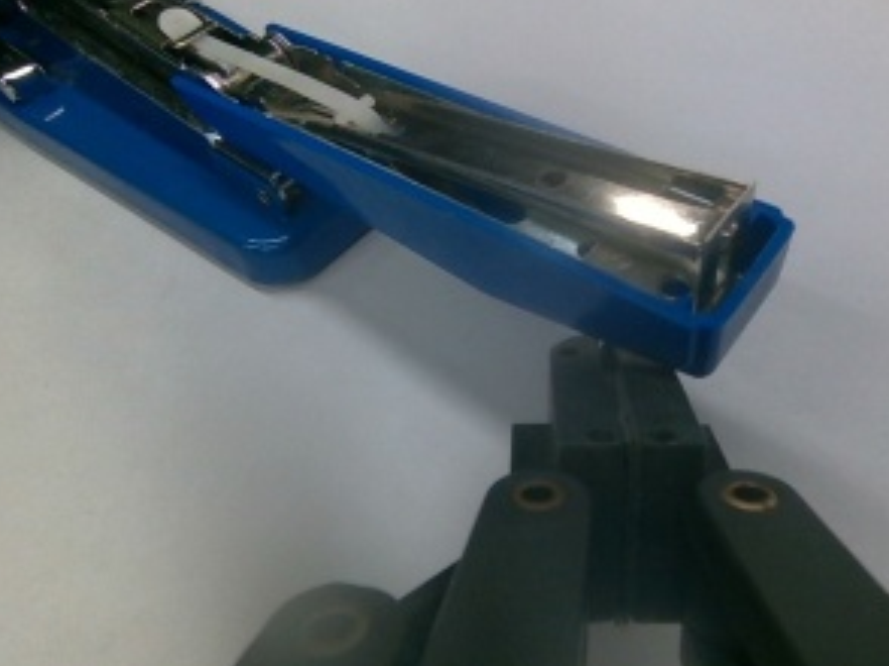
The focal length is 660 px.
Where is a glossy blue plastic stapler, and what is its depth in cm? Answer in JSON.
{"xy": [279, 143], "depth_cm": 11.6}
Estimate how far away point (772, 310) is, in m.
0.134
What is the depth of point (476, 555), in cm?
6.2
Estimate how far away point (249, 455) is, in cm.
11.5
